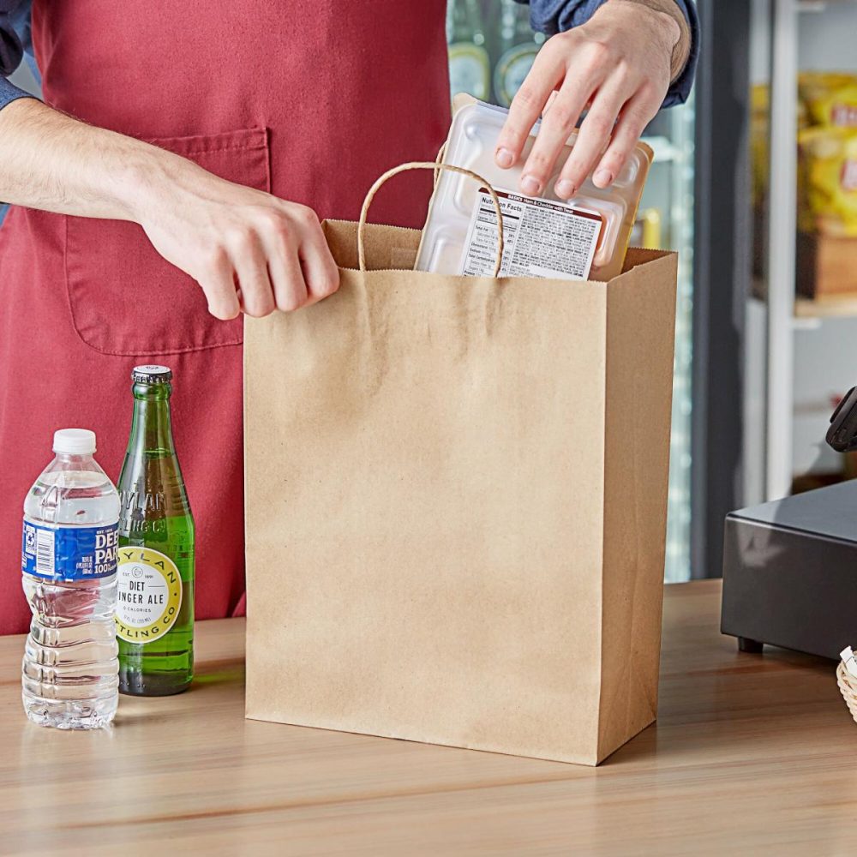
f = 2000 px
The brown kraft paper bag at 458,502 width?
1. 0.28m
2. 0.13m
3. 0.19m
1. 0.28m
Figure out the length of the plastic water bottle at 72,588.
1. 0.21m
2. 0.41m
1. 0.21m
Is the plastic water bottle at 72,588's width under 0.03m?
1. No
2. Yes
1. No
